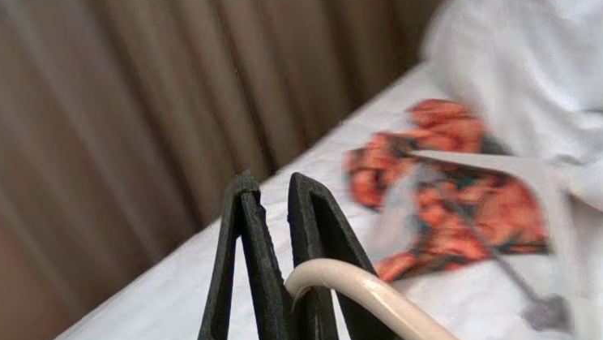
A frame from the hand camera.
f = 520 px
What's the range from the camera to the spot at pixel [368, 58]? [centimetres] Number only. 190.3
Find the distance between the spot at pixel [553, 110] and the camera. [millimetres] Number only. 779
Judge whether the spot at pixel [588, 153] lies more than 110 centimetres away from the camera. no
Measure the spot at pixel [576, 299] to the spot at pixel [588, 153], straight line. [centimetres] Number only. 20.3
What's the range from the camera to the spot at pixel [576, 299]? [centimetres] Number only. 64.3
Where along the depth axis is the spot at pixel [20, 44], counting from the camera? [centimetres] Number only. 130.3
